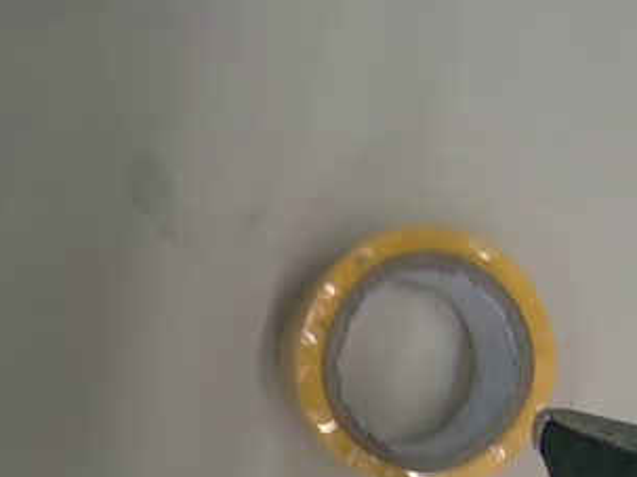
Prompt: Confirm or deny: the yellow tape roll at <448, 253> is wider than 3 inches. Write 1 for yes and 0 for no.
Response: 0

